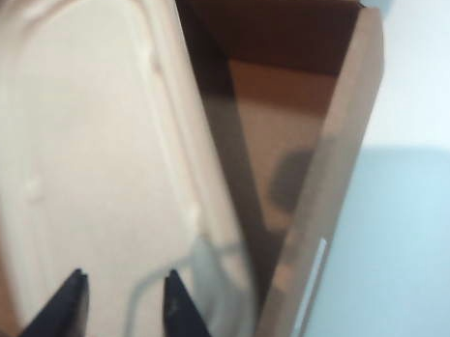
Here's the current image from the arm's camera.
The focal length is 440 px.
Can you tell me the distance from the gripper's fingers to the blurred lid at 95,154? 11 cm
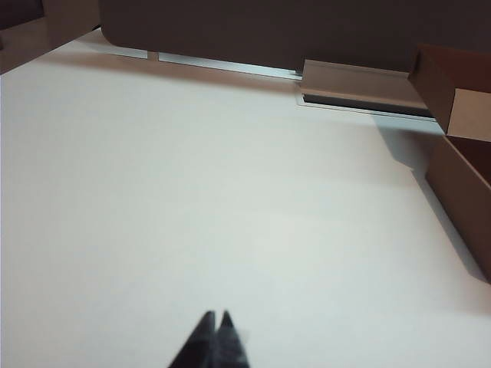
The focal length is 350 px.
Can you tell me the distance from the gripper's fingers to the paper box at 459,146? 45 cm
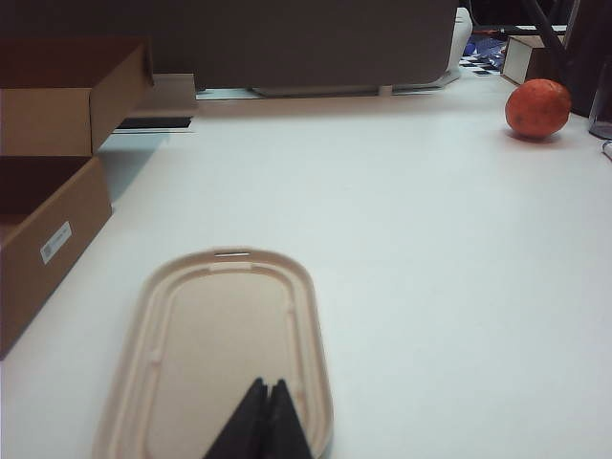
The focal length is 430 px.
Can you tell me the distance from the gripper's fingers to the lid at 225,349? 20 cm
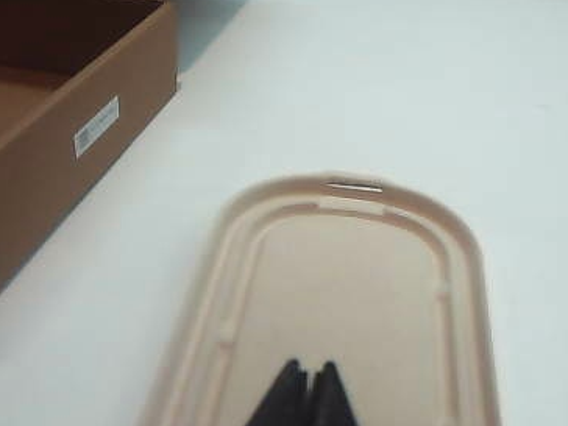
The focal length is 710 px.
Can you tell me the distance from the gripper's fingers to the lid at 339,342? 20 cm
